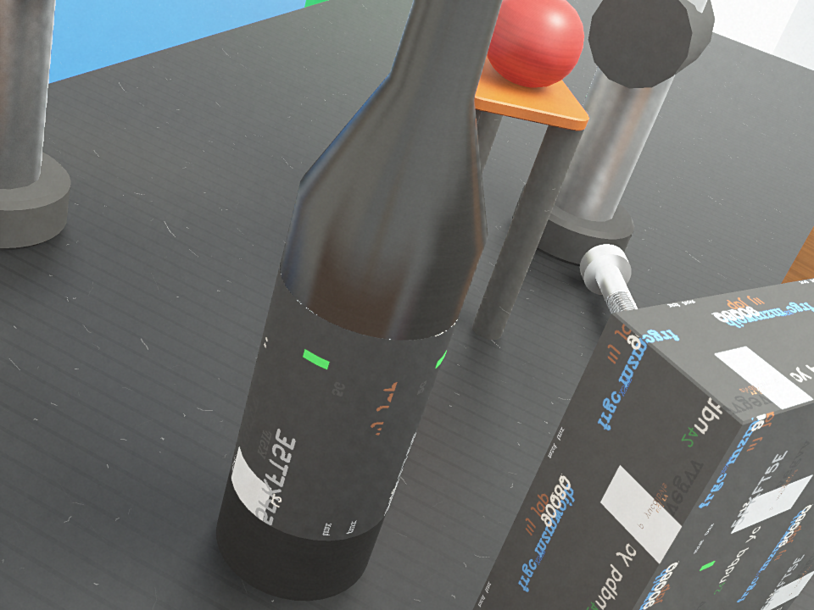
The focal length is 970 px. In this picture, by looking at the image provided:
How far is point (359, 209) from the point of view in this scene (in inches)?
13.58

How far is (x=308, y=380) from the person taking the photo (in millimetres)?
380

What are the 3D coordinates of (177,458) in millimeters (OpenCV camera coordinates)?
(-117, 79, 496)

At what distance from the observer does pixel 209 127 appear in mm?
837

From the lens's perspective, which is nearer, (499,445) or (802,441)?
(802,441)

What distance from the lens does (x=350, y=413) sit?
384 millimetres

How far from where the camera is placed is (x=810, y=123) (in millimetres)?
1419

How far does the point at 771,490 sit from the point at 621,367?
0.08 metres

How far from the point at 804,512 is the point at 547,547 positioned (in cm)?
11.0

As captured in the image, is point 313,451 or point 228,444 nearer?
point 313,451

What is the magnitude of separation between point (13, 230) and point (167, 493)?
22.2cm

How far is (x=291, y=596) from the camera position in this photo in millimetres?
440

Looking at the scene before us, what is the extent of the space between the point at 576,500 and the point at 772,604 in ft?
0.53

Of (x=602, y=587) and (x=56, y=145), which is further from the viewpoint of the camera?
(x=56, y=145)

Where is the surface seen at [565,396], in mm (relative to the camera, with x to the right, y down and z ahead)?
(105, 61, 642)

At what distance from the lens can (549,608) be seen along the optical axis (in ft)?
1.26

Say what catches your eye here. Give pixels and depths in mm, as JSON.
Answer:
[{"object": "bolt", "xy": [608, 276], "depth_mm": 749}]

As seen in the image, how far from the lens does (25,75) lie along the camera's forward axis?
0.56 m
